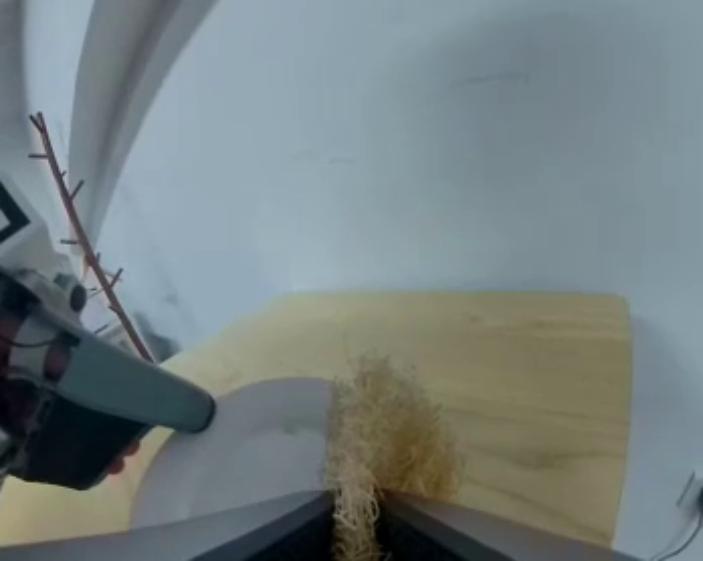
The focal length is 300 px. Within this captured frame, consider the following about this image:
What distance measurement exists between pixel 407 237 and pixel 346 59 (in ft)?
0.79

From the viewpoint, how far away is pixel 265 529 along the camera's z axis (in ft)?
0.20

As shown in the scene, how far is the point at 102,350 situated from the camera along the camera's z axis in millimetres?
119

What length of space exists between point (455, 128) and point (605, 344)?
0.26m

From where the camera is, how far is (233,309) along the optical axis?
0.84 metres

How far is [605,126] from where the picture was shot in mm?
222

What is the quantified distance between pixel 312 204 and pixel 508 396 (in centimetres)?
40.6

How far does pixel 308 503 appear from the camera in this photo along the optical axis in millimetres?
78

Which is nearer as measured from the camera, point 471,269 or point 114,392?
point 114,392

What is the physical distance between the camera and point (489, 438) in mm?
154

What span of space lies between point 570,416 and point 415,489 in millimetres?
119

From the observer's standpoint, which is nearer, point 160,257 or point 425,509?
point 425,509

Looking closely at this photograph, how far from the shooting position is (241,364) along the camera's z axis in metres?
0.37

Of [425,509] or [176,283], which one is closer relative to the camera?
[425,509]

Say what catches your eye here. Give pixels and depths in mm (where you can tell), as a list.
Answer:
- plate [241,444]
- scrubber [372,459]: 93 mm

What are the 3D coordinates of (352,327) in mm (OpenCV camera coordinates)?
(1, 57, 367)

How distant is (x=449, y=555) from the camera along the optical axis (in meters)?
0.05

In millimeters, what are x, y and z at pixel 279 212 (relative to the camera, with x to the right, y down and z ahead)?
(-128, -123, 551)
